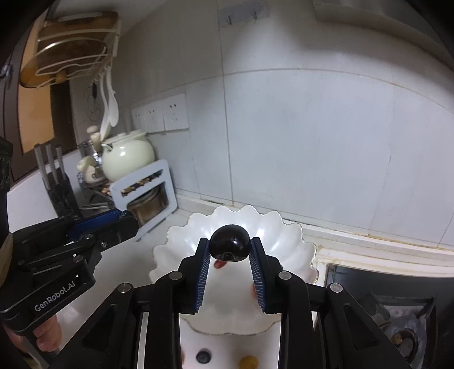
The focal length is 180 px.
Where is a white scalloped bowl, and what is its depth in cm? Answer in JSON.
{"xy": [229, 309], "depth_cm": 24.1}
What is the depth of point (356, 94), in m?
0.199
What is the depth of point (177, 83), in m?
0.356
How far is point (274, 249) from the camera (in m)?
0.344
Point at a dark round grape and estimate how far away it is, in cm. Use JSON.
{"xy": [229, 243], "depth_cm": 11.2}
